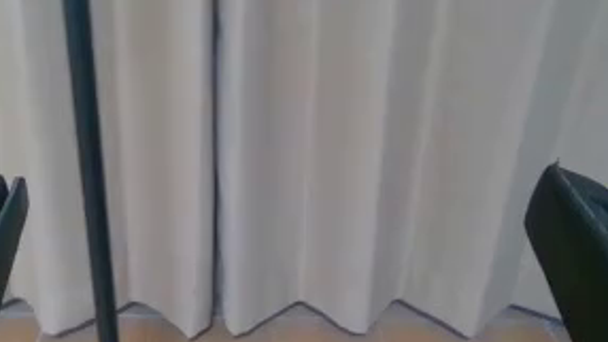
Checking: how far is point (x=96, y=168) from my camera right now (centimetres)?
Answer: About 59.5 cm.
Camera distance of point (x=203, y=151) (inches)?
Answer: 35.4 in or so.
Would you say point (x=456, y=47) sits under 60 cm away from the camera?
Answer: no
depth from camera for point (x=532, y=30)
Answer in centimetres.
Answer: I'd estimate 86.3 cm.
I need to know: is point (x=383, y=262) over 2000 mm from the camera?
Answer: no
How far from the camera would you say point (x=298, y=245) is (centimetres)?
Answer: Roughly 105.3 cm from the viewpoint.
